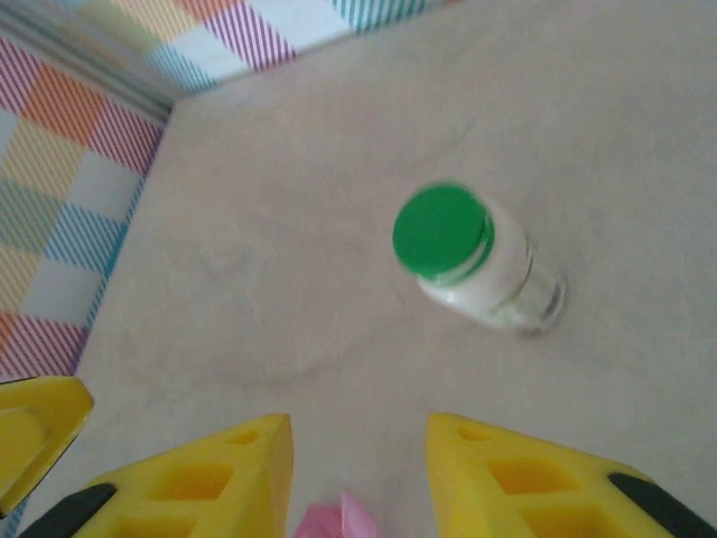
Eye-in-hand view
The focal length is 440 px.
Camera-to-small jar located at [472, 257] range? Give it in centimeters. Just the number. 16.5
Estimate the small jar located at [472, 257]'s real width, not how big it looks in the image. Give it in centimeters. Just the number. 4.8
